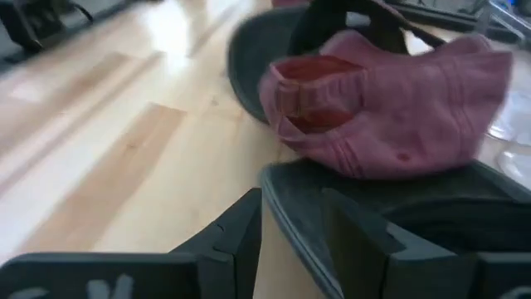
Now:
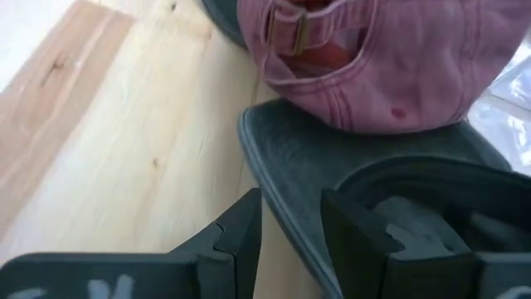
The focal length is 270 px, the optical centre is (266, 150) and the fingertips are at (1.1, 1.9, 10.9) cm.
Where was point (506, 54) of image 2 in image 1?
[496, 99]
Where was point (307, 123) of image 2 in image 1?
[327, 178]
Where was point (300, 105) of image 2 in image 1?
[313, 158]
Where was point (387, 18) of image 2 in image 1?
[377, 85]
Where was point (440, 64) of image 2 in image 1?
[432, 112]
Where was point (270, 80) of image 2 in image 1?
[283, 138]
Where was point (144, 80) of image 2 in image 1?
[191, 153]
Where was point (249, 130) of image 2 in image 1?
[268, 179]
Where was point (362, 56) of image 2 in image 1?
[360, 113]
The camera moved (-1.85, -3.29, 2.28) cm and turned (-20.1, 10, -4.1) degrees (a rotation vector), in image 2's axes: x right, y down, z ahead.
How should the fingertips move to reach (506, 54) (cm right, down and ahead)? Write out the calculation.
Same point in image 1: (496, 99)
Lens distortion: small
Without the rotation = (496, 99) rotated by (20.1, -10, 4.1) degrees = (452, 20)
Disparity in x = 452 - 506 = -54 px
Pixels from centre = 452 - 266 = 186 px
Depth = (focal length × move right - pixels from centre × move ahead) / disparity = (270 × (-1.85) - 186 × 2.28) / (-54) = (-499.5 - 424.08) / (-54) = -923.58 / (-54) = 17.1 cm
Right of the camera ≈ 15.4 cm
Down from the camera ≈ -6.2 cm
From the fingertips = (right, down, depth) - fingertips = (15.4, -6.2, 17.1) - (1.1, 1.9, 10.9) = (14.3, -8.1, 6.2) cm
Would the fingertips close on that exact spot? no
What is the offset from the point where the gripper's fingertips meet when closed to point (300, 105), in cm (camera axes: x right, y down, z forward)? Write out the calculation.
Same point in image 1: (313, 158)
Lens distortion: small
Without the rotation = (313, 158) rotated by (20.1, -10, 4.1) degrees = (269, 62)
Disparity in y = 62 - 105 = -43 px
Pixels from centre = 62 - 150 = -88 px
Depth = (focal length × move down - pixels from centre × move ahead) / disparity = (270 × (-3.29) - (-88) × 2.28) / (-43) = (-888.3 - (-200.64)) / (-43) = -687.66 / (-43) = 16.0 cm
Right of the camera = (x - centre x) × depth / focal length = (300 - 266) × 16.0 / 270 = 2.0 cm
Down from the camera = (y - centre y) × depth / focal length = (105 - 150) × 16.0 / 270 = -2.7 cm
From the fingertips = (right, down, depth) - fingertips = (2.0, -2.7, 16.0) - (1.1, 1.9, 10.9) = (0.9, -4.6, 5.1) cm
Would the fingertips close on that exact spot? no
